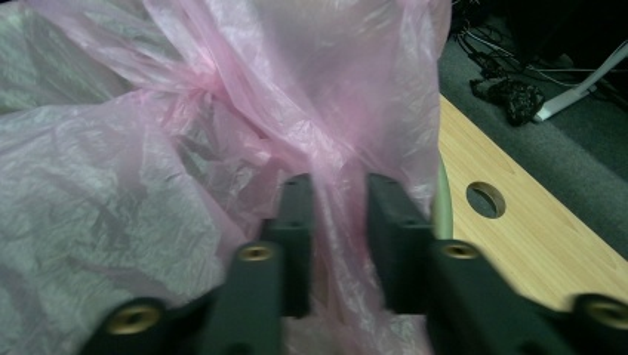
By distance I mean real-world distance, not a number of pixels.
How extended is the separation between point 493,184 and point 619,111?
5.848 feet

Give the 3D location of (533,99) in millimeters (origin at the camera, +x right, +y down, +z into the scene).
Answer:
(958, -337, 1388)

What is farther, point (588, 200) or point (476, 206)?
point (588, 200)

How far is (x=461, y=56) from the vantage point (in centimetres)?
162.2

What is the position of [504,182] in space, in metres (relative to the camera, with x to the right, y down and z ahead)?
(0.237, 0.007, 0.398)

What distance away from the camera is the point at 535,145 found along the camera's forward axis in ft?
4.50

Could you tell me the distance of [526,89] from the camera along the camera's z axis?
54.98 inches

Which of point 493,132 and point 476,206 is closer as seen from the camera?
point 476,206

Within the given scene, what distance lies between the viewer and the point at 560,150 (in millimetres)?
1382

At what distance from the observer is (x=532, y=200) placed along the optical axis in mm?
390

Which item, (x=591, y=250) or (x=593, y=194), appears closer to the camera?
(x=591, y=250)

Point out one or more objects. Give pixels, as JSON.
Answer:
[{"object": "pink bag", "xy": [222, 111]}]

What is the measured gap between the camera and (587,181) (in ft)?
4.30

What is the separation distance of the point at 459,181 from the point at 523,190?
3.32 inches

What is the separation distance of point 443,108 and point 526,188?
0.15 meters

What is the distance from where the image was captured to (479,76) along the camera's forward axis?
155.9 centimetres

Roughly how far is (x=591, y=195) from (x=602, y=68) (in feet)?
2.05

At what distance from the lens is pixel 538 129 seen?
1.43 metres
